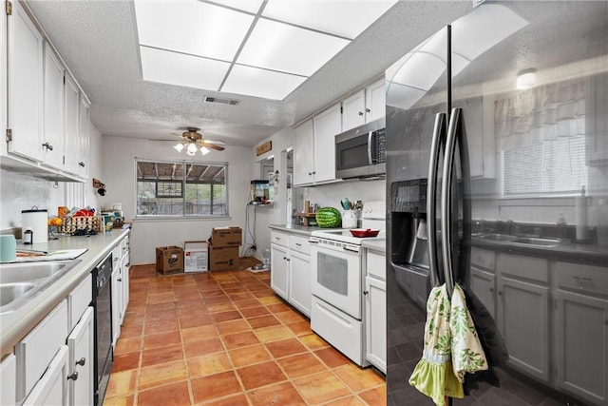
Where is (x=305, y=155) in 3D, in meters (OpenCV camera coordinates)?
(0.02, -0.60, 3.89)

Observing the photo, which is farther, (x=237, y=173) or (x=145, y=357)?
(x=237, y=173)

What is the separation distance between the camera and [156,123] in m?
4.43

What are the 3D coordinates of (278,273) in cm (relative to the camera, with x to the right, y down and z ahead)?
(-31, 86, 373)

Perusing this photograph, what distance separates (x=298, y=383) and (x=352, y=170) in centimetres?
175

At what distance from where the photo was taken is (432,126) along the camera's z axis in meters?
1.12

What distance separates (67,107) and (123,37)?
0.89 metres

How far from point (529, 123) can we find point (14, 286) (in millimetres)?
1793

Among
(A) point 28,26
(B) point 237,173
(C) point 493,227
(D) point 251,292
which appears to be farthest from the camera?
(B) point 237,173

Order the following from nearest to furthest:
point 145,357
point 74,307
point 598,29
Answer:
point 598,29
point 74,307
point 145,357

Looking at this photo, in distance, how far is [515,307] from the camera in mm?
846

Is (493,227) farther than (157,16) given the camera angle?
No

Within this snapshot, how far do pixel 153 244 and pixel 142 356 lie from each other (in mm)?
3636

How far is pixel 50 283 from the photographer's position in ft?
3.44

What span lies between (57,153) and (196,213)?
158 inches

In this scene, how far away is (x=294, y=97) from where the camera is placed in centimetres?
316

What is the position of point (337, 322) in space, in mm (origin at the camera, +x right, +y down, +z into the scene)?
(264, 938, 2400)

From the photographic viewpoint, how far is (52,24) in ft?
6.06

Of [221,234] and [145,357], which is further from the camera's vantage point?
[221,234]

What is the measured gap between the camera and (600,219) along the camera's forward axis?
668mm

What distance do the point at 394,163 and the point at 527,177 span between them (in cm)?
57

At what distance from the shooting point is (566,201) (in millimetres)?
729

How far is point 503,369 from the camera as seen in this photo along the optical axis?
882 millimetres
